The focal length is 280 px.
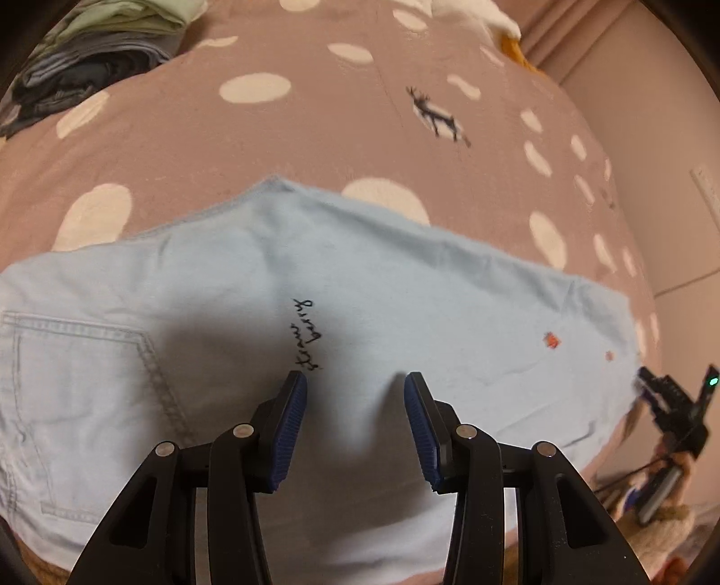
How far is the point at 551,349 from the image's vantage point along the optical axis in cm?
18.1

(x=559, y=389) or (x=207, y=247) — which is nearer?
(x=207, y=247)

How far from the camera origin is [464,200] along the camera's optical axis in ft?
0.681

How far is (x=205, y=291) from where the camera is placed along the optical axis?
0.356ft

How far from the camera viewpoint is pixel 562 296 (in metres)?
0.208

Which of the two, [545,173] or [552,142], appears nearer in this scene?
[545,173]

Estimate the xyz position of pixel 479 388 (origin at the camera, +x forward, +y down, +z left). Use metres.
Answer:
(0.147, 0.047, -0.070)

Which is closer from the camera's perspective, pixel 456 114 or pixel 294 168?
pixel 294 168

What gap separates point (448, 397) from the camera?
138mm

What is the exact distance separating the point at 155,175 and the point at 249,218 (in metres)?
0.087

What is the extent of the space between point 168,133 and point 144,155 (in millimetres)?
27

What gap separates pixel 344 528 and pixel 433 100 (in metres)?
0.414

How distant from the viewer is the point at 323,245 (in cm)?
13.3

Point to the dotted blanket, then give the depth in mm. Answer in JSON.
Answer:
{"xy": [270, 135], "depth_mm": 166}

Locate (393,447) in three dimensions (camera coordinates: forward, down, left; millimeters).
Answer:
(119, 66, -16)

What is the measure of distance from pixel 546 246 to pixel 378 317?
21.7 centimetres

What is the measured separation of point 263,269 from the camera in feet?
0.402

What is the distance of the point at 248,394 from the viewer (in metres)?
0.105
